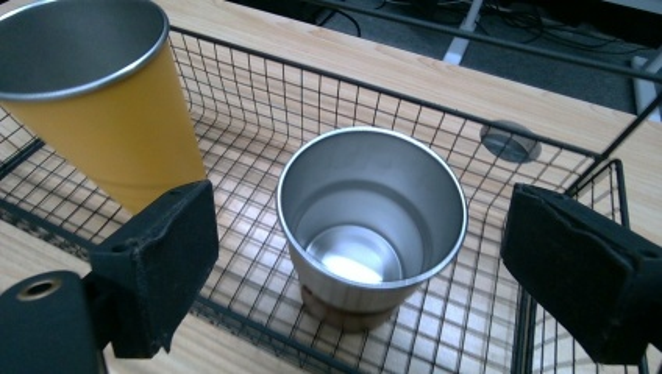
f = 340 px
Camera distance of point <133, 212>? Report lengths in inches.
That's 8.6 inches.
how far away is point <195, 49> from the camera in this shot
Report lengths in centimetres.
It's about 34.2 centimetres away.
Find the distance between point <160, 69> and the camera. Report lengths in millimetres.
155 millimetres.
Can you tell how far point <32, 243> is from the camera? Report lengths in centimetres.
Looks like 21.4 centimetres.
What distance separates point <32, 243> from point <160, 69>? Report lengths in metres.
Somewhere around 0.156 metres.
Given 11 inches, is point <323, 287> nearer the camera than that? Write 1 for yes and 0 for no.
1
